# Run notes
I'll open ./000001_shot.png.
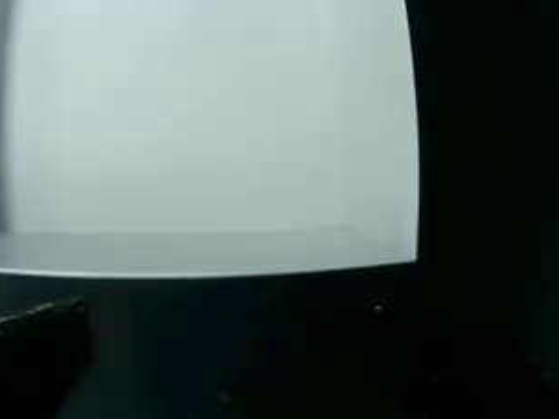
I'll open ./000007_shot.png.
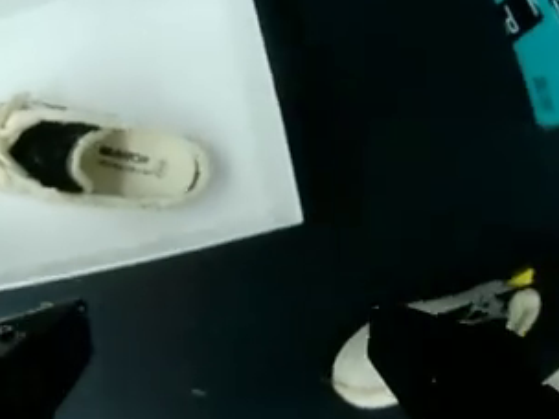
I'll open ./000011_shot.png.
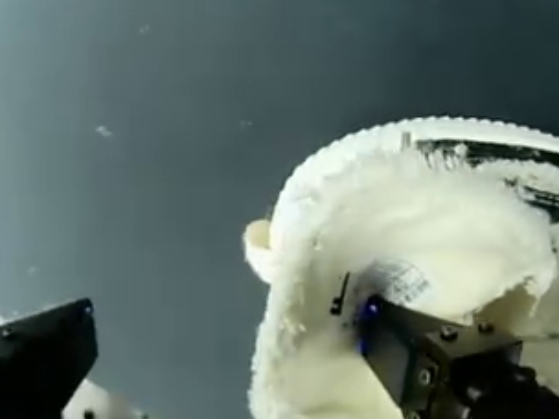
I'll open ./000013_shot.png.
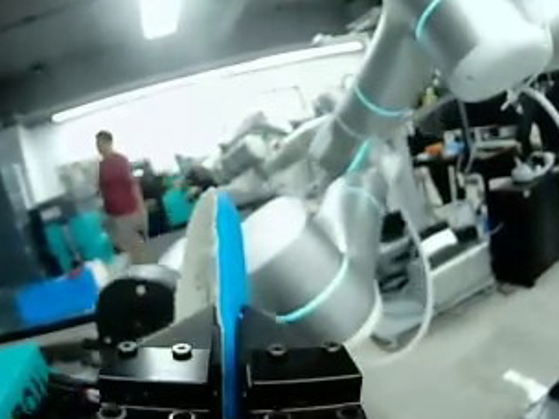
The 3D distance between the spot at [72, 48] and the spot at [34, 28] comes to 95.9 cm.
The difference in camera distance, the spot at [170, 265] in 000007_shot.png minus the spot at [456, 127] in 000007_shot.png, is -6.0 cm.
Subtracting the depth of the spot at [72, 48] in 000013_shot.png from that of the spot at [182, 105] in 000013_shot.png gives 99.7 cm.
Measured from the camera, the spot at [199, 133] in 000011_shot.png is 21.5 cm away.
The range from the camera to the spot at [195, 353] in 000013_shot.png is 8.5 cm.
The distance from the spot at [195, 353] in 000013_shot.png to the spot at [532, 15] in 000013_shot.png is 46.1 cm.
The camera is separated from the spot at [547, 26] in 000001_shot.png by 38.0 cm.
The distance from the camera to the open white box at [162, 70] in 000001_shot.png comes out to 32.0 cm.
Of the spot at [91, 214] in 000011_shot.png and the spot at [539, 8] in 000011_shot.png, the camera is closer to the spot at [539, 8] in 000011_shot.png.
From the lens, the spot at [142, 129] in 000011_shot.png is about 23.1 cm away.
